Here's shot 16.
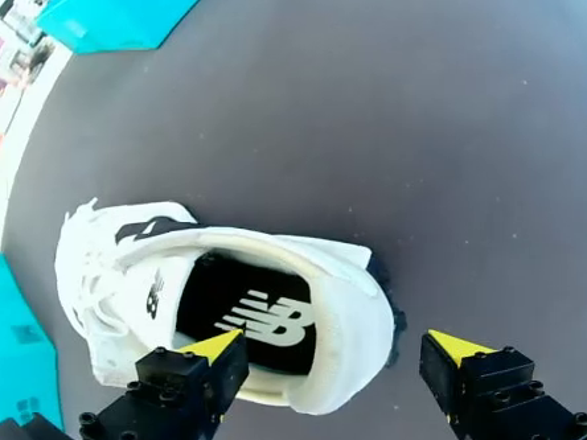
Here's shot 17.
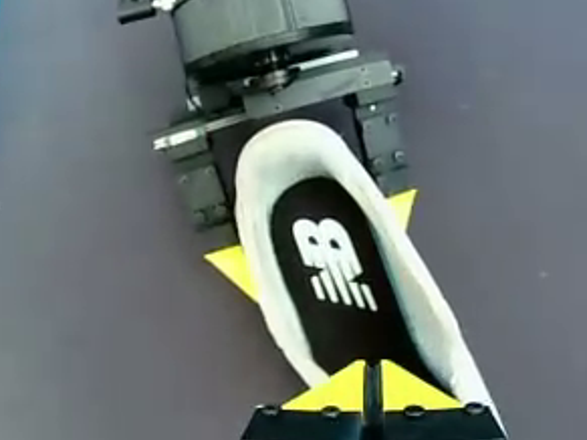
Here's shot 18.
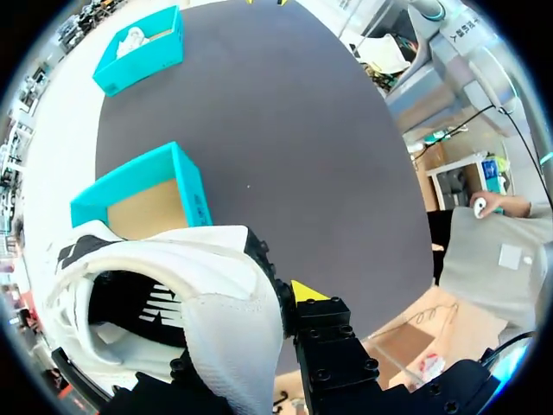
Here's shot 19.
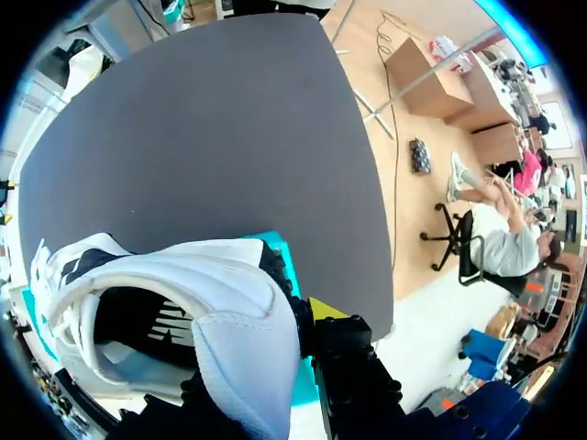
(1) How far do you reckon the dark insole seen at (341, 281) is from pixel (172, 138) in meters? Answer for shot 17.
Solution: Somewhere around 0.118m.
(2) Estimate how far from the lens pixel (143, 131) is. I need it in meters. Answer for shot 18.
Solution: Maybe 0.360m.
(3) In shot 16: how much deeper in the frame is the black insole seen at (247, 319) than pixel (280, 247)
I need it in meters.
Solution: Close to 0.042m.
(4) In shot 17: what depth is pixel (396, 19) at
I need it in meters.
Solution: 0.306m.
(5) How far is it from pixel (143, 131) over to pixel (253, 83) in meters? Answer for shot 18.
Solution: That's roughly 0.327m.
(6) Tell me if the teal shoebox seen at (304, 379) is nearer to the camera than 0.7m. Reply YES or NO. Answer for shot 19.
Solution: YES
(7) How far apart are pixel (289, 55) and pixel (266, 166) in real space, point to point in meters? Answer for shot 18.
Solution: Just about 0.423m.
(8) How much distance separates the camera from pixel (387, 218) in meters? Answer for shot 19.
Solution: Roughly 1.199m.
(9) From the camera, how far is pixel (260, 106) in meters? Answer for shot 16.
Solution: It's about 0.225m away.
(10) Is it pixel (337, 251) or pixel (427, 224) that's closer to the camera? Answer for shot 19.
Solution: Pixel (337, 251) is nearer.
